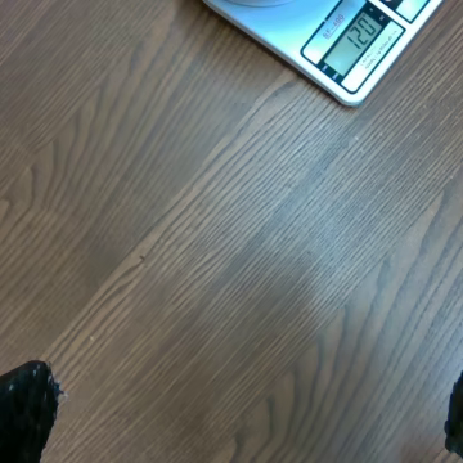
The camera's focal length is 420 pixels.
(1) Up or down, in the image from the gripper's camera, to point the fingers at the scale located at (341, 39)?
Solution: Up.
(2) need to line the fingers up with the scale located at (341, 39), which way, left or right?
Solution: Right.
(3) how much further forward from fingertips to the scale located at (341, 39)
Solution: 293mm.
